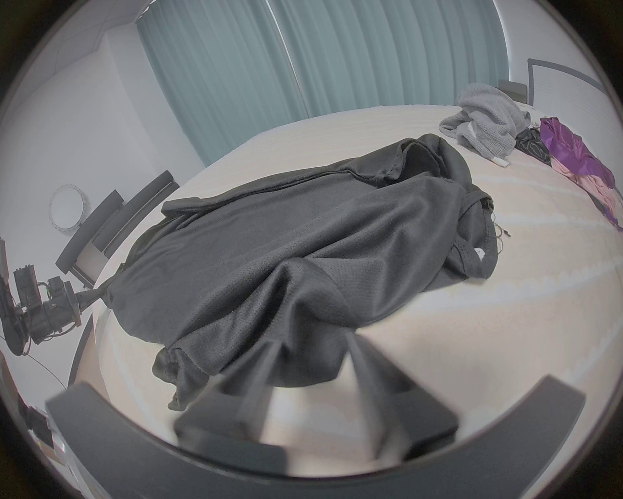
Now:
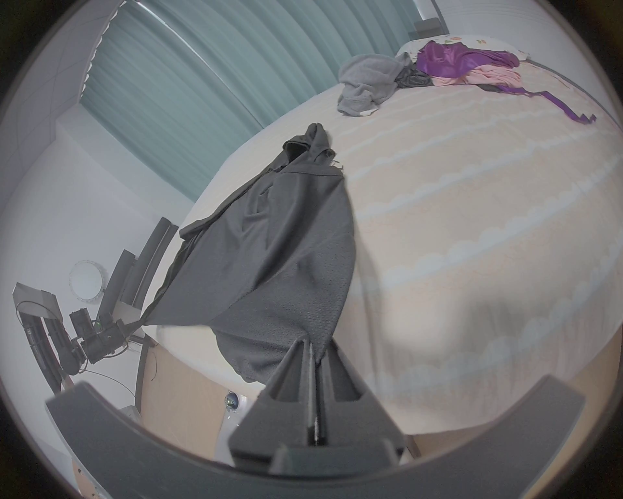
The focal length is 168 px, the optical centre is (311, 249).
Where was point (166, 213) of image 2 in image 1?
[171, 167]
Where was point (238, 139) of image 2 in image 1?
[276, 120]
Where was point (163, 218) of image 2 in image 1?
[166, 172]
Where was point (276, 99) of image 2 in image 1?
[334, 94]
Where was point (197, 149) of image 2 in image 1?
[230, 113]
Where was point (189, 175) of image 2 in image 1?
[210, 137]
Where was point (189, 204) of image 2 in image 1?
[199, 166]
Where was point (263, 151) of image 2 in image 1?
[318, 139]
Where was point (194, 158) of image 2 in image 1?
[222, 121]
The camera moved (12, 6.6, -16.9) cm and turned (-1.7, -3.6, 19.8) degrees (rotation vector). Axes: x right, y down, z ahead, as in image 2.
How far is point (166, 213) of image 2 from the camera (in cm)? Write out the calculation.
Same point in image 1: (171, 167)
Lens distortion: too large to triangulate
Depth ~ 180.7 cm
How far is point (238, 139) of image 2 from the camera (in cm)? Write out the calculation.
Same point in image 1: (276, 120)
Lens distortion: too large to triangulate
Depth ~ 145.7 cm
